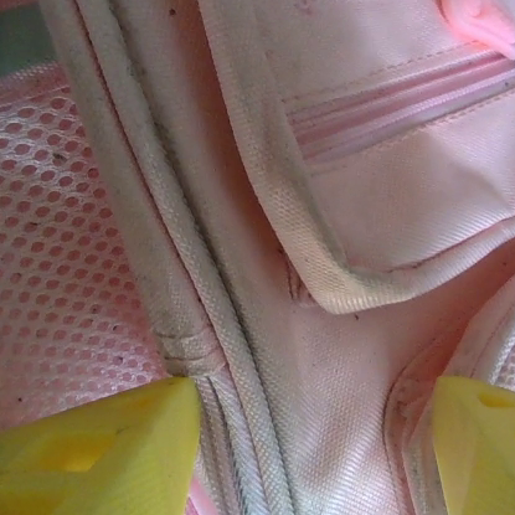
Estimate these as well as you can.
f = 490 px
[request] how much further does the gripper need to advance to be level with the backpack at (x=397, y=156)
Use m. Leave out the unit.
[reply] 0.035
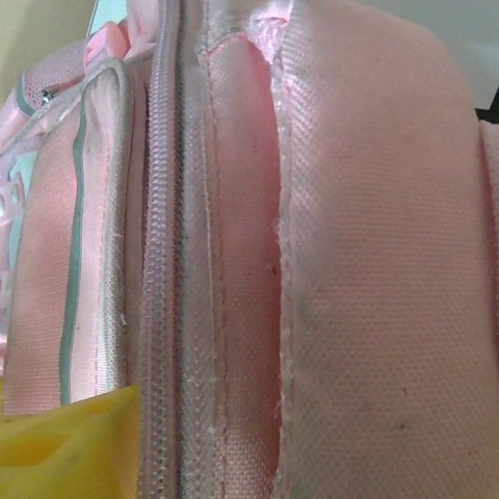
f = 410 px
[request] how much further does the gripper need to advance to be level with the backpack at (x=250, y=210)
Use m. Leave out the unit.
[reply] 0.008
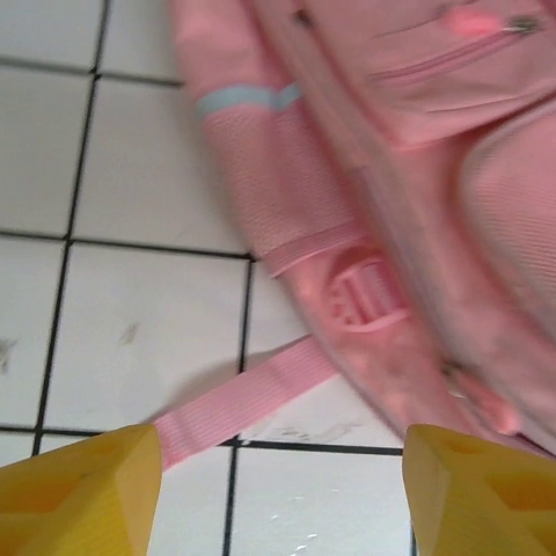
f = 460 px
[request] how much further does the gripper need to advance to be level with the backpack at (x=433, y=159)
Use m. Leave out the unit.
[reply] 0.150
